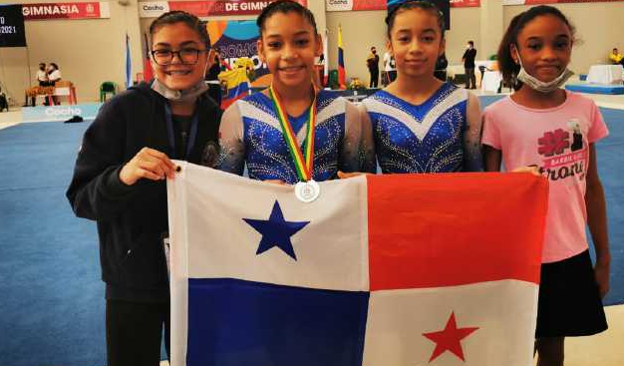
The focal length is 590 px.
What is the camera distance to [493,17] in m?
23.8

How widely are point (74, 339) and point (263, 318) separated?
2050mm

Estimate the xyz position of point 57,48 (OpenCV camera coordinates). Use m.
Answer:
(-9.50, -5.02, 22.26)

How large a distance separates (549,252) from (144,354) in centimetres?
146

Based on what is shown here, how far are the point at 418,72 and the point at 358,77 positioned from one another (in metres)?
22.2

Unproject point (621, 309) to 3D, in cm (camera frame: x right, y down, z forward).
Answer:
(184, 75, 352)

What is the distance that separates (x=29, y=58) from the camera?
2222 cm

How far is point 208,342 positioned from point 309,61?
1.01m

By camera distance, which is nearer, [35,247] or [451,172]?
[451,172]

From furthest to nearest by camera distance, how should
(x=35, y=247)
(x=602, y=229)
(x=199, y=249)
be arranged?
(x=35, y=247)
(x=602, y=229)
(x=199, y=249)

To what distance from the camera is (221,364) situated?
1.99m

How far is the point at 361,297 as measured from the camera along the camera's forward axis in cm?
200

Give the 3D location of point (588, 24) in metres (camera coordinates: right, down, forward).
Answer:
(11.89, -6.81, 25.45)

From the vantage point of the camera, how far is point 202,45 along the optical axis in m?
2.11

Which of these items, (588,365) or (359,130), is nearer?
(359,130)

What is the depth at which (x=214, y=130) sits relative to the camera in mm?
2131

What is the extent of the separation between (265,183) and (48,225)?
4998mm

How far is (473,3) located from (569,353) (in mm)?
23117

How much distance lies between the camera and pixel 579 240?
214 centimetres

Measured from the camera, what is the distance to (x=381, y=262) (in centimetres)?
199

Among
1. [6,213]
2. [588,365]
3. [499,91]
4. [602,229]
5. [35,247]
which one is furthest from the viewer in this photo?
[499,91]

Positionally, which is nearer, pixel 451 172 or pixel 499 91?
pixel 451 172

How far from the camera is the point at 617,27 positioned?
25.7m
